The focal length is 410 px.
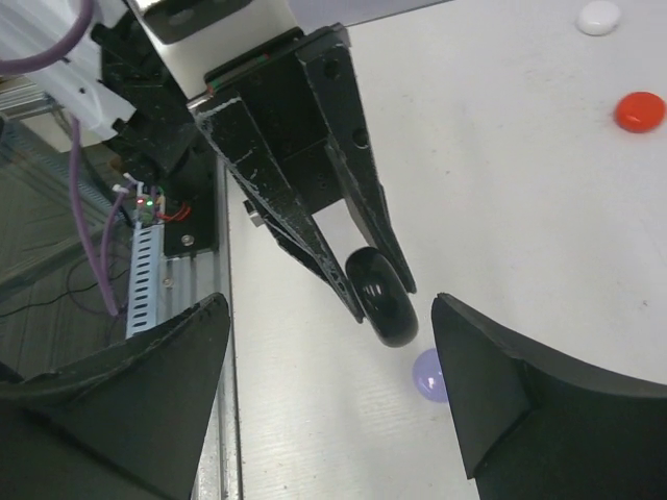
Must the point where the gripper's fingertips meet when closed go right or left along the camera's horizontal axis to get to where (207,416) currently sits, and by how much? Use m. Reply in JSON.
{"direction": "left", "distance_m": 0.038}

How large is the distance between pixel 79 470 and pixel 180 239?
46.0 cm

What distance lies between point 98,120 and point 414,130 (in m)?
0.348

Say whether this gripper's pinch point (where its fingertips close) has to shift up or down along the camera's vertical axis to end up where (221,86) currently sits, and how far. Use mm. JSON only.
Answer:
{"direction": "up", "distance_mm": 88}

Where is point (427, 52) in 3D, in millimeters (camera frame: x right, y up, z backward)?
(128, 277, -558)

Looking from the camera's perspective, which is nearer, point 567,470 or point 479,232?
point 567,470

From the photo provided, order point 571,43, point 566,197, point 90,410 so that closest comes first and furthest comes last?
1. point 90,410
2. point 566,197
3. point 571,43

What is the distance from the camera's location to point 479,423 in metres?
0.104

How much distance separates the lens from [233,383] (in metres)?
0.423

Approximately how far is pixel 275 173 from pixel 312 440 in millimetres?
294

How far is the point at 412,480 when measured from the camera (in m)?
0.358

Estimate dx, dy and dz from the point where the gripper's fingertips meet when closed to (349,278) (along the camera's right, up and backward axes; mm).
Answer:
(8, 6, -39)

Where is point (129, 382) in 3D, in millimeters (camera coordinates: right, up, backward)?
(-39, -25, -77)

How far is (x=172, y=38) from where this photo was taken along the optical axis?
6.18 inches

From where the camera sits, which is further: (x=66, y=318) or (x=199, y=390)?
(x=66, y=318)

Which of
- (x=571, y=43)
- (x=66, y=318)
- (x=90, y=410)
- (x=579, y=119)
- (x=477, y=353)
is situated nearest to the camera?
(x=90, y=410)

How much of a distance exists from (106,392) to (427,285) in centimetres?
38.3

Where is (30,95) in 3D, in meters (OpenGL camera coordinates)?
(-0.505, 0.262, -0.667)

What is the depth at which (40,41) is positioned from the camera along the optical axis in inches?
12.26

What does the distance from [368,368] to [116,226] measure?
408mm

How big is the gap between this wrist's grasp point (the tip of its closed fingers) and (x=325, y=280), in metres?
0.067

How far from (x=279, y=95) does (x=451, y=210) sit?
0.315 m

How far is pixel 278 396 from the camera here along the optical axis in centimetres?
40.7

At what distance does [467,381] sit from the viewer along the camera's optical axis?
0.113 meters

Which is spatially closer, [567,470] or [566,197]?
[567,470]

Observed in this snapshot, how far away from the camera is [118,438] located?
73 millimetres

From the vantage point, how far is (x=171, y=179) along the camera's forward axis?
467 mm
